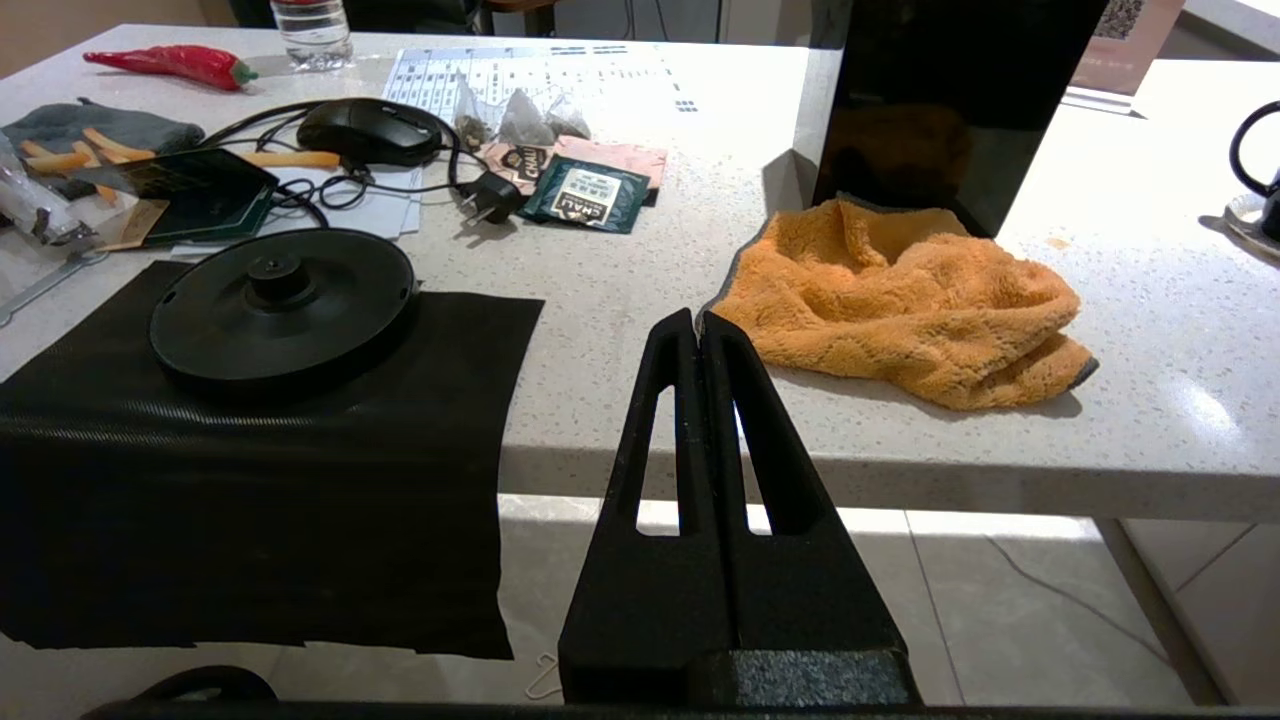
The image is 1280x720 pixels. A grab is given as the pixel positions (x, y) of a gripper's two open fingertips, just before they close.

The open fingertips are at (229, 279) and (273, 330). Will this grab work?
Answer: No

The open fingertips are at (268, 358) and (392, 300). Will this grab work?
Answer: No

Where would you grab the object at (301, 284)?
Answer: [[225, 308], [334, 274]]

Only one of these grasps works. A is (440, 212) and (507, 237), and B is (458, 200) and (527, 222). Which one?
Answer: B

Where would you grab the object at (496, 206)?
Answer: [[446, 204], [539, 221]]

